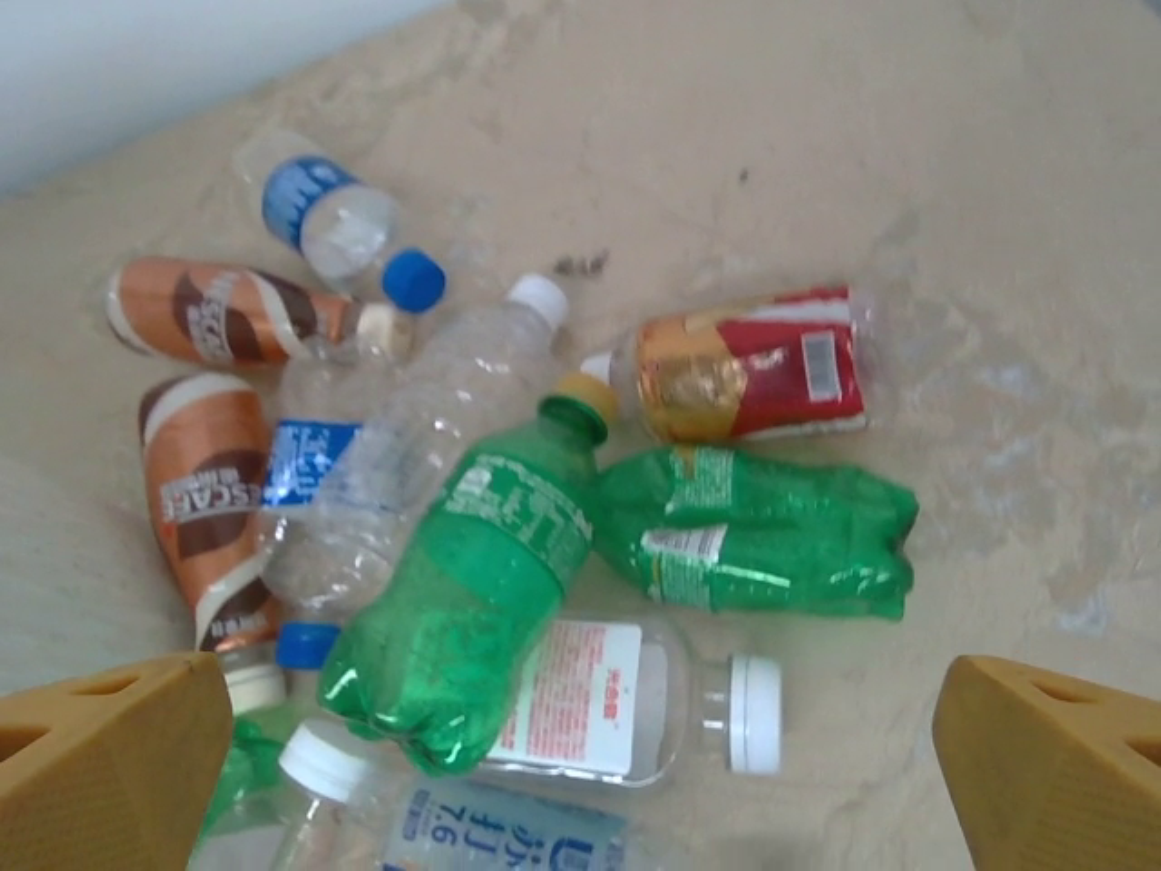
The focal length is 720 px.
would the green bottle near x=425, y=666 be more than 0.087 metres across no
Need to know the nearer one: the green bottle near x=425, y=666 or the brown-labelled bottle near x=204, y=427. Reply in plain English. In the comparison between the green bottle near x=425, y=666 and the brown-labelled bottle near x=204, y=427, the closer to the camera is the green bottle.
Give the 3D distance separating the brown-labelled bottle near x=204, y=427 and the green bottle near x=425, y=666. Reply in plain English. Taking depth into account, the brown-labelled bottle near x=204, y=427 and the green bottle near x=425, y=666 are 0.205 metres apart.
